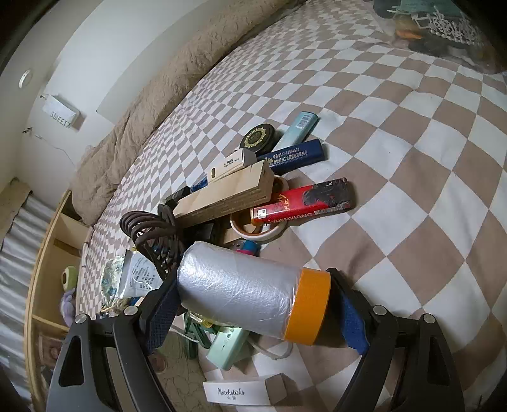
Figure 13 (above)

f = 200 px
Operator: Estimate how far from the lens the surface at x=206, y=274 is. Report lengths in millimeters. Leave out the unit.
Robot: 95
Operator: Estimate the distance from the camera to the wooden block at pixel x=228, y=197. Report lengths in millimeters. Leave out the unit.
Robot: 153
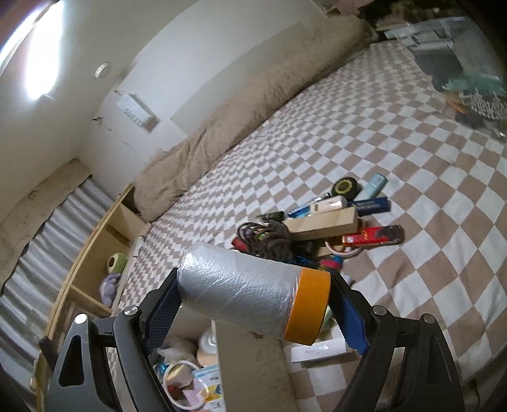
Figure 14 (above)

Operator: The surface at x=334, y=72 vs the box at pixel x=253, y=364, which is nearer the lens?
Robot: box at pixel x=253, y=364
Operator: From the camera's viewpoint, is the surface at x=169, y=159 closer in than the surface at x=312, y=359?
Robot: nope
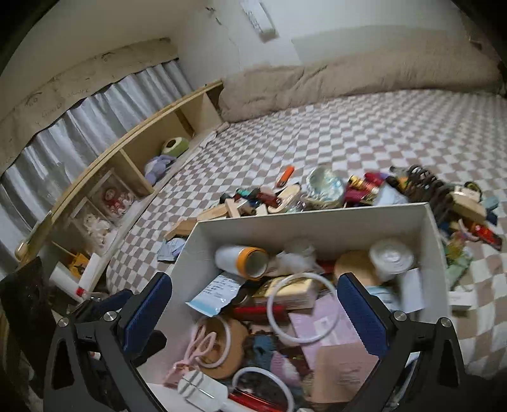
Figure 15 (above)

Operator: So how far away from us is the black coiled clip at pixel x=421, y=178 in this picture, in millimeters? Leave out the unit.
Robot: 207
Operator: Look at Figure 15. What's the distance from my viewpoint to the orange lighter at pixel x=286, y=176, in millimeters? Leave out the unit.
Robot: 509
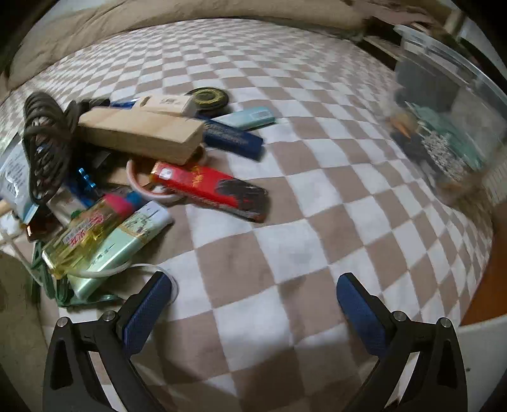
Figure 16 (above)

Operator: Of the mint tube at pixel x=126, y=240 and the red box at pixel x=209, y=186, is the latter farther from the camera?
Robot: yep
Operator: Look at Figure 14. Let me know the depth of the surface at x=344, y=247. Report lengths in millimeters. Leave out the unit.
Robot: 241
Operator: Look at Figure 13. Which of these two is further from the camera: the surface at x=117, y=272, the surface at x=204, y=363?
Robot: surface at x=117, y=272
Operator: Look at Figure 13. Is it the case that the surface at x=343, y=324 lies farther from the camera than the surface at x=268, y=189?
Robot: nope
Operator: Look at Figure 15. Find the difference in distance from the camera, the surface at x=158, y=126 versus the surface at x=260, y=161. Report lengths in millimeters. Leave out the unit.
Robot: 366
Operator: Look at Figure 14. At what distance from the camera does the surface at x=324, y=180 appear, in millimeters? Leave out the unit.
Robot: 364
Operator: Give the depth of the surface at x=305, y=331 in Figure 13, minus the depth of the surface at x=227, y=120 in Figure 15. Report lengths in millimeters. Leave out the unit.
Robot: -1033
